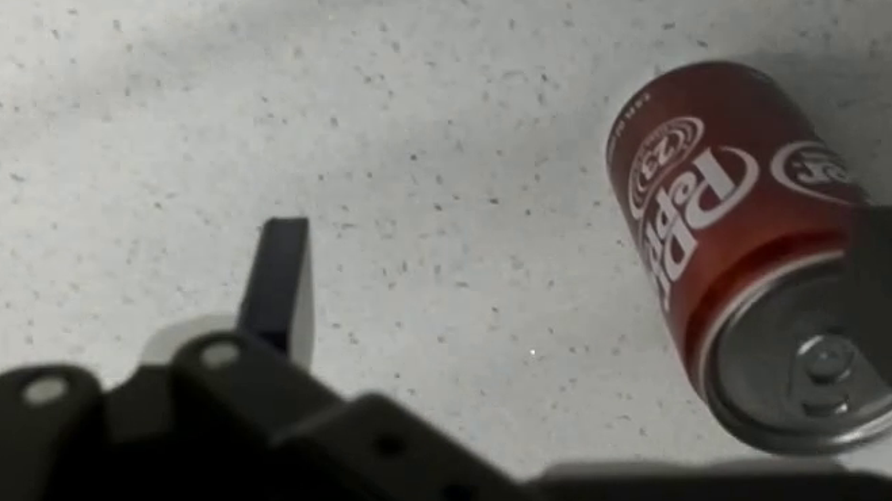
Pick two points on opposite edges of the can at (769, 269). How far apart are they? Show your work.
True span ≈ 10.9 cm
Endpoints: (688, 65), (841, 448)
Apparent span = √((841 - 688)² + (448 - 65)²) = 412 px
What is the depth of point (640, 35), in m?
0.286
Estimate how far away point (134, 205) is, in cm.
31.1
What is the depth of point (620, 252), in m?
0.319
